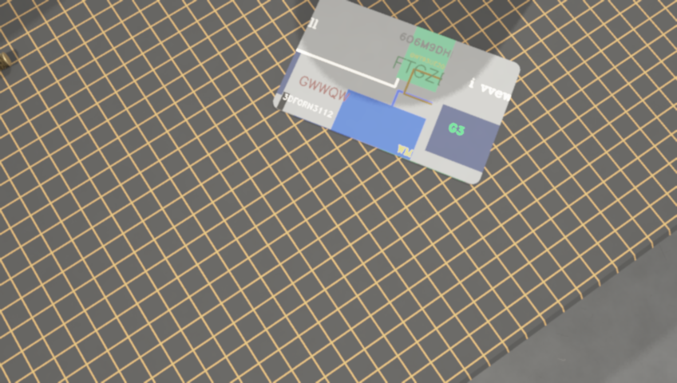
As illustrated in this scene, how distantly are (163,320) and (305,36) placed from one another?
4.85 inches

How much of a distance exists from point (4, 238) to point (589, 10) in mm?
247

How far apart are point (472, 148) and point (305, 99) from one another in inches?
2.67

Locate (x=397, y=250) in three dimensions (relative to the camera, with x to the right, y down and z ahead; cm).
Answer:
(2.2, 2.2, 23.3)

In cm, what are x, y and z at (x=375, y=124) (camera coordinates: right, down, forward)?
(1.4, -2.6, 24.3)

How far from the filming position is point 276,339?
22.5cm

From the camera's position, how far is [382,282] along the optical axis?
0.230 metres

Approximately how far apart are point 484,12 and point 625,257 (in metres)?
0.111

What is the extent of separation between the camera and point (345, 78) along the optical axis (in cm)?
24.8

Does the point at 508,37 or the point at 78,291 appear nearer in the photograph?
the point at 78,291

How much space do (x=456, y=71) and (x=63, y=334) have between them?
0.586 feet

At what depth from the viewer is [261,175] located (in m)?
0.240

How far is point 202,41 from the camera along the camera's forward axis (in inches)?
9.95

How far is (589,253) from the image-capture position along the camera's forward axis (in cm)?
23.2

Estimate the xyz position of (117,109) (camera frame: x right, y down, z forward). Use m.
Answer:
(-0.087, -0.032, 0.246)

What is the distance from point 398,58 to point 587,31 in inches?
3.07

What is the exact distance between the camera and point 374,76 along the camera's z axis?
24.8 centimetres

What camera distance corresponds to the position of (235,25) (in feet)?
0.835

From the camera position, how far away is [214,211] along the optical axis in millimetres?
236
